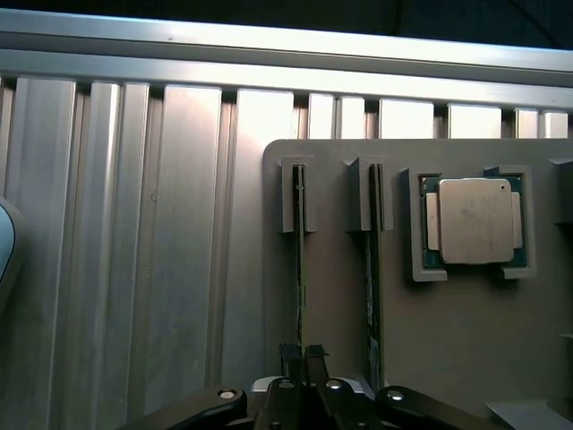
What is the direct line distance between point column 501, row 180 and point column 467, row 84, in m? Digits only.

0.064

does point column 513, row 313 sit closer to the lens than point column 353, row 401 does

No

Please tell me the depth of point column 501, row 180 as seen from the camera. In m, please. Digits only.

0.175

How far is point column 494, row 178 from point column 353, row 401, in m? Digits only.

0.143

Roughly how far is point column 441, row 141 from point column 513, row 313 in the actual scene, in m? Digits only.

0.100

